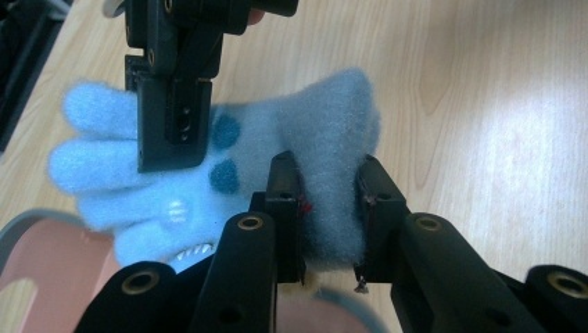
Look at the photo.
Q1. How far from the camera would you say the fuzzy light-blue glove at pixel 243,146 is (centimeters)? Digits only.
A1. 10.3

Q2. depth of the surface at 325,122
Report lengths in centimeters. Digits only.
A2. 8.6

Q3. Estimate the distance that separates the fuzzy light-blue glove at pixel 243,146 and the surface at 535,85. Report lengths in centimeters. Digits only.
A3. 22.8

Q4. In this picture, how far from the camera is the surface at 488,201 (centimeters)? Digits only.
A4. 20.4

Q5. Range to the surface at 585,212 (centimeters)? Digits only.
A5. 18.7

Q6. At what distance from the camera does the surface at 215,45 appear (centimeters)? Digits only.
A6. 9.0

Q7. What's the depth to the surface at 426,253 (centimeters)? Digits only.
A7. 6.0

Q8. The surface at 535,85 is how far from the camera (centimeters)? Digits only.
A8. 21.6

